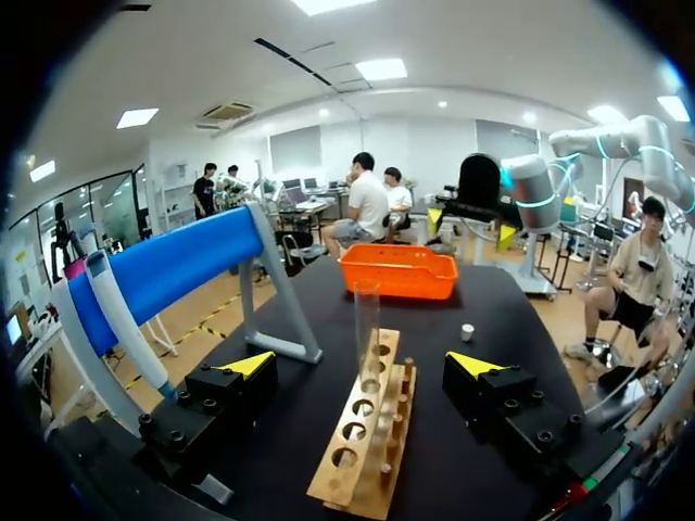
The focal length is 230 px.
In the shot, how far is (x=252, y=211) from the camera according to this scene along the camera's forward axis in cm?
29.0

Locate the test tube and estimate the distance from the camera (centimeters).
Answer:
(367,327), 18.8 centimeters

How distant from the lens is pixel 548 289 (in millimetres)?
1735

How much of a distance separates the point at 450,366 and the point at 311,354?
31.5cm

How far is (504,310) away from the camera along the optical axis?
1.541ft

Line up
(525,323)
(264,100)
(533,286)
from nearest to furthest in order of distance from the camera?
(525,323), (533,286), (264,100)

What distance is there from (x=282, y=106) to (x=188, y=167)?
2312mm

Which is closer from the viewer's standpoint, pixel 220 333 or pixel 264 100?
pixel 220 333

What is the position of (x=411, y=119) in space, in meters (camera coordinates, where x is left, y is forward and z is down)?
(-1.188, 4.297, -3.418)

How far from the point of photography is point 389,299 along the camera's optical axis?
1.842 ft

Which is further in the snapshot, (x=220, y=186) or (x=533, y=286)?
(x=220, y=186)

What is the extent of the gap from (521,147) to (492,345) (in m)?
5.831

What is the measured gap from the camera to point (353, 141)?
4.921m

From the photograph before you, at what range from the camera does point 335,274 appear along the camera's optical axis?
0.720m

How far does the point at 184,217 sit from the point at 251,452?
185.39 inches

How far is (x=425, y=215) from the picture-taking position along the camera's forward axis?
1761mm

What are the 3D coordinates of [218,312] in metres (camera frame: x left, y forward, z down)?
(1.350, 1.918, 0.396)

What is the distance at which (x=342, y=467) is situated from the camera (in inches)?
5.55
